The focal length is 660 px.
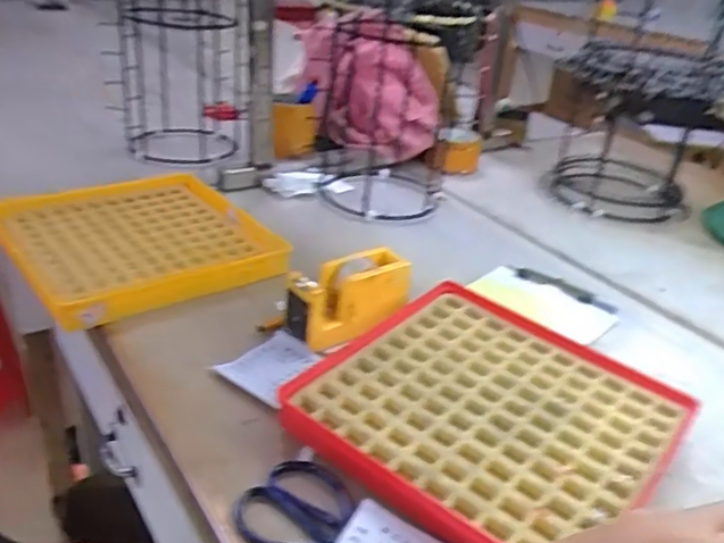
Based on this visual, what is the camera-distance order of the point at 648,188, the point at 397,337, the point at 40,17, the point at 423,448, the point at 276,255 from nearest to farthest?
the point at 423,448 → the point at 397,337 → the point at 276,255 → the point at 648,188 → the point at 40,17

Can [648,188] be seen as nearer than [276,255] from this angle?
No

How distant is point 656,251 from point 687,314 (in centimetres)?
17.1

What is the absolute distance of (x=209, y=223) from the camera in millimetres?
775

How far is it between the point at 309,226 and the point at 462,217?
0.708 ft

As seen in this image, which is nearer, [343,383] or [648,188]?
[343,383]

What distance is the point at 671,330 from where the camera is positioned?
0.742 m

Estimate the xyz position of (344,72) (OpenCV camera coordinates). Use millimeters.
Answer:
(-27, -313, 1053)

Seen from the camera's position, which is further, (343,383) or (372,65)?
(372,65)

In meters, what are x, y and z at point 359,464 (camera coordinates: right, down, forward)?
(-0.002, 0.141, 0.479)

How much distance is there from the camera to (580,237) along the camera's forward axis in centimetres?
95.4

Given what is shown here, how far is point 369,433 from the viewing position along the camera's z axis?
512mm

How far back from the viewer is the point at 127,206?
769 millimetres

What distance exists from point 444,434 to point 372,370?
88 millimetres

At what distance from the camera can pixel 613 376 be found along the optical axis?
617 mm

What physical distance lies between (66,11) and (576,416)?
1.784 m

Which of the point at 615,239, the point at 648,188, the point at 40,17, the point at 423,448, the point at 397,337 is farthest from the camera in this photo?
the point at 40,17

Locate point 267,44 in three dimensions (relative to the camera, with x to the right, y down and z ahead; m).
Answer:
(-0.133, -0.319, 0.944)

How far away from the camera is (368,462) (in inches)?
18.74

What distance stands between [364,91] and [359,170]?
120mm

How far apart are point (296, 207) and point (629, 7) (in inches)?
20.52

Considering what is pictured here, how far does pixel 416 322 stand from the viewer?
2.120ft

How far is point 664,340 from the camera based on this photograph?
725mm
